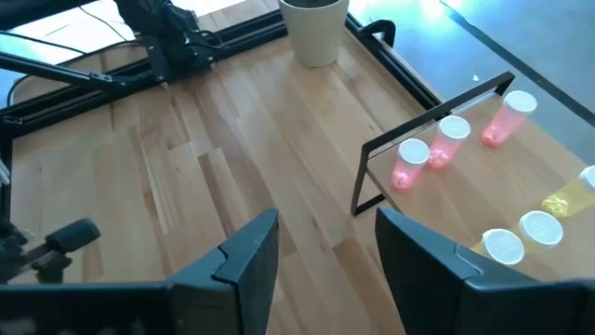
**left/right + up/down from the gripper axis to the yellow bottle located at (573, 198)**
right 0.23 meters / down 0.06 meters

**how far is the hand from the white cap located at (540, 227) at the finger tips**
0.20 meters

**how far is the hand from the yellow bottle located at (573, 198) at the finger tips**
0.28 meters

